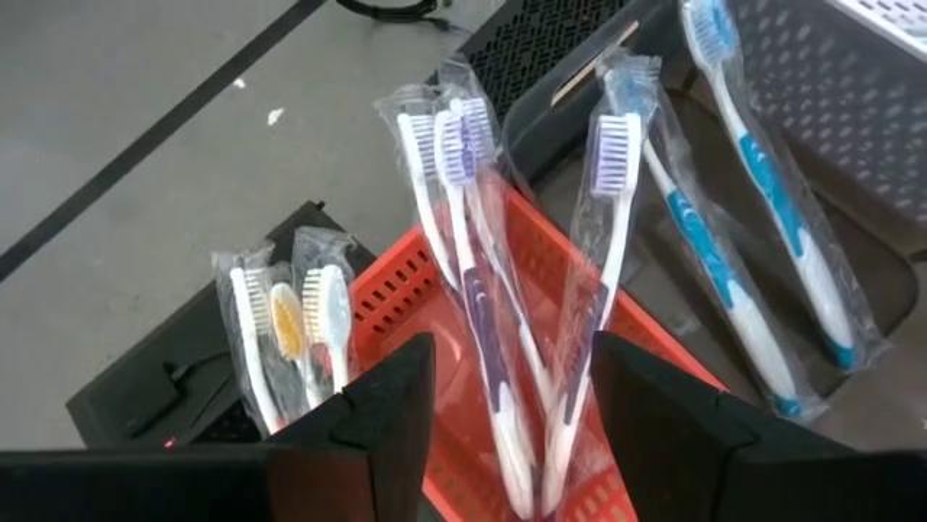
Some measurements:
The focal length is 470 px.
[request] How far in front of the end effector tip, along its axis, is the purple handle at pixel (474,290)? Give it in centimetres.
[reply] About 7.8 cm.
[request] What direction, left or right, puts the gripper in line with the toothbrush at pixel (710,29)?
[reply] Right, as far as I can tell.
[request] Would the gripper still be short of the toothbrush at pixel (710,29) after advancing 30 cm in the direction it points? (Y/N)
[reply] N
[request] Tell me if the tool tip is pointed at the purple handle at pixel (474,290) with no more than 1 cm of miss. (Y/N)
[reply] N
